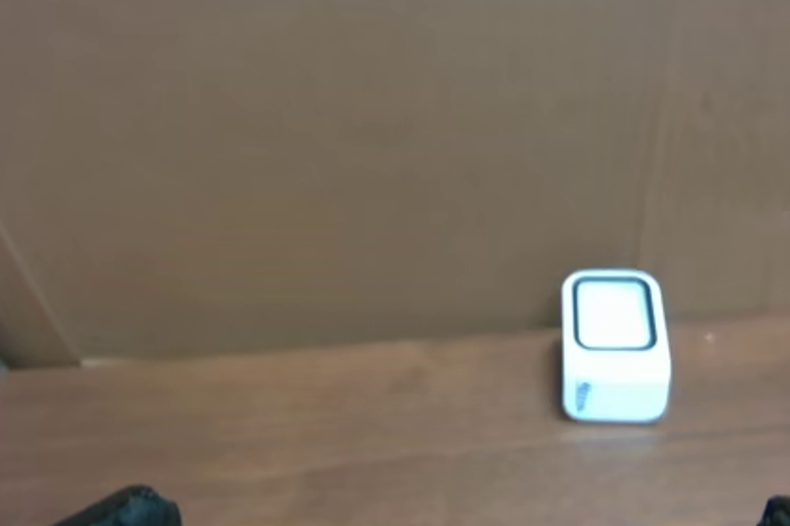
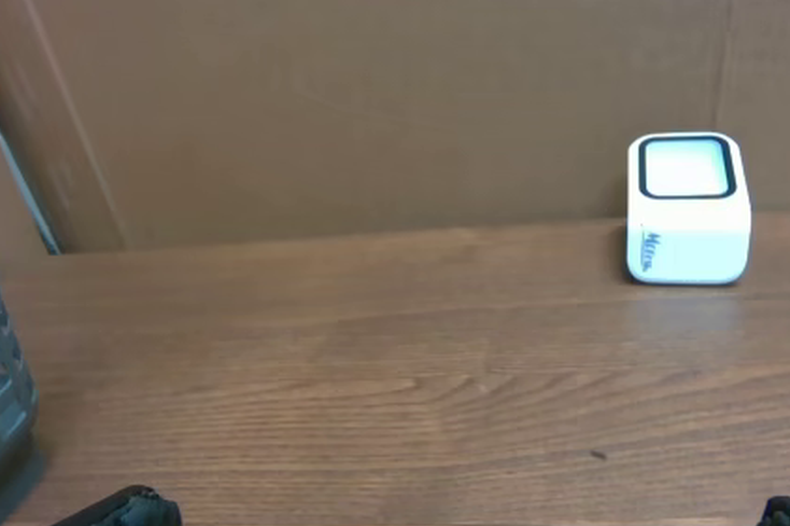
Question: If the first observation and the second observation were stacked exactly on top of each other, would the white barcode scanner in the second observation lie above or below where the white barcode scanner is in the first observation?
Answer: Above.

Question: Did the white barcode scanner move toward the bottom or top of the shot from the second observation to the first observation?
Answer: Bottom.

